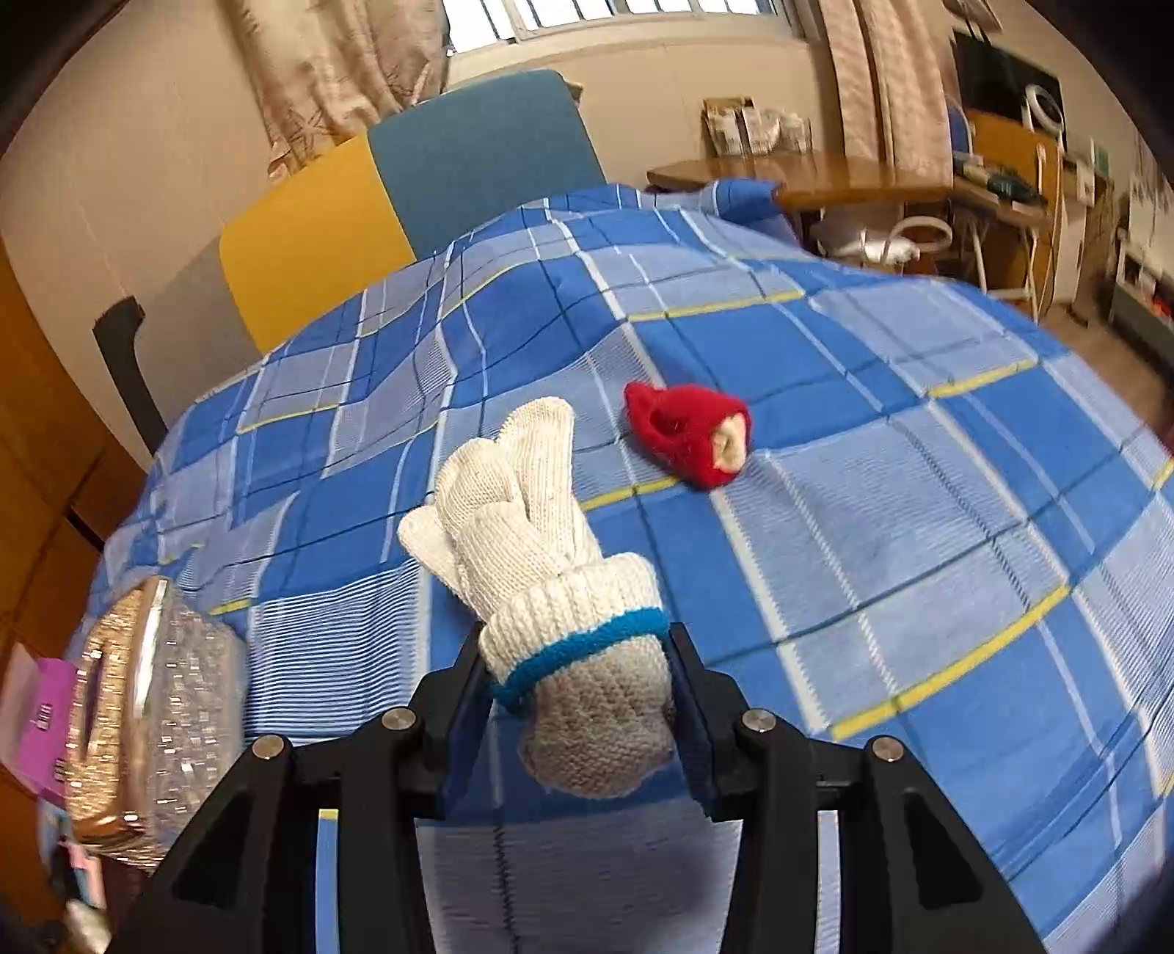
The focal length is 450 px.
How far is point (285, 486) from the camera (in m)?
0.44
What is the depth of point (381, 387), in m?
0.49
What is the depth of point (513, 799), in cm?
16.4
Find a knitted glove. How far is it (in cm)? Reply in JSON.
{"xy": [543, 543], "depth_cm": 11.2}
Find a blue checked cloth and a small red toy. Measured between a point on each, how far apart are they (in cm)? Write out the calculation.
Blue checked cloth: at (916, 514), depth: about 18.9 cm
Small red toy: at (694, 434), depth: about 23.2 cm
Gap in the image plane: about 12.4 cm
Depth gap = 23.2 - 18.9 = 4.3 cm
Total distance = sqrt(gap in the image plane^2 + depth gap^2) = sqrt(12.4^2 + 4.3^2) = 13.1 cm
